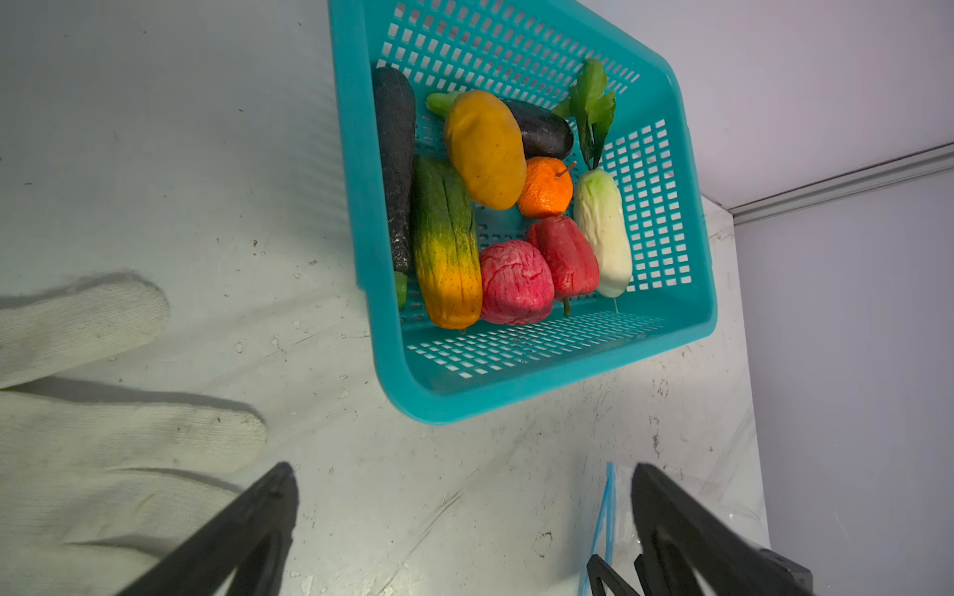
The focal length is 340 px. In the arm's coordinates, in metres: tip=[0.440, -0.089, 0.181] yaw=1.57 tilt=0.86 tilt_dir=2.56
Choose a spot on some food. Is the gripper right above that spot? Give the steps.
Food: pixel (485, 149)
Going straight down, the gripper lands at: (336, 422)
Error right in the picture ≈ 0.078 m
Error up in the picture ≈ 0.182 m
Picture right, in the arm's axes = (cos(yaw), sin(yaw)) = (cos(1.57), sin(1.57)) = (0.001, 1.000)
Picture up, in the arm's axes = (-sin(yaw), cos(yaw)) = (-1.000, 0.001)
Move = error right * picture right + error up * picture up = 0.078 * (0.001, 1.000) + 0.182 * (-1.000, 0.001) = (-0.182, 0.078) m
New position = tip + move = (0.440, -0.089) + (-0.182, 0.078) = (0.258, -0.011) m
Distance to move = sqrt((-0.182)^2 + 0.078^2) = 0.198 m
Lined up (within 0.02 m)? 0.198 >= 0.02, so no
